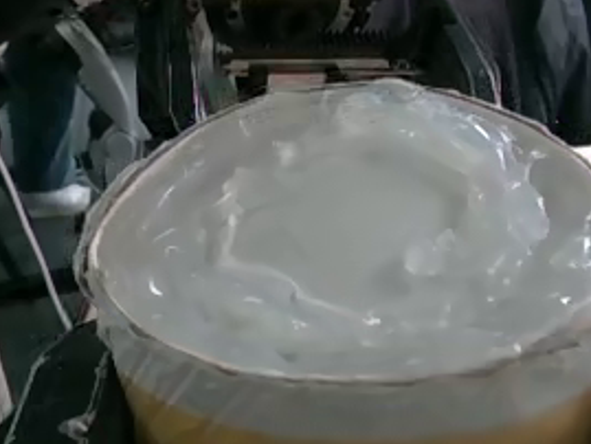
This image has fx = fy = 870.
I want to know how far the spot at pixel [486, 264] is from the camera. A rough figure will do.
3 inches

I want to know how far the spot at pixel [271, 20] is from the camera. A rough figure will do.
9 inches

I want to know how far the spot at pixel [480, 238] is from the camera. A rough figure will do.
3 inches

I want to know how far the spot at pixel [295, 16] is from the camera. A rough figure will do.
9 inches

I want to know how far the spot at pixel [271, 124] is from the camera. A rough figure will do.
4 inches

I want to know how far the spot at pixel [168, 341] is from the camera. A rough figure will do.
3 inches

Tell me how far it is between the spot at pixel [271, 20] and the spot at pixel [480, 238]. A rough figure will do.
6 inches

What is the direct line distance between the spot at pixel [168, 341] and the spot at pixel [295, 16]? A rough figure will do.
7 inches

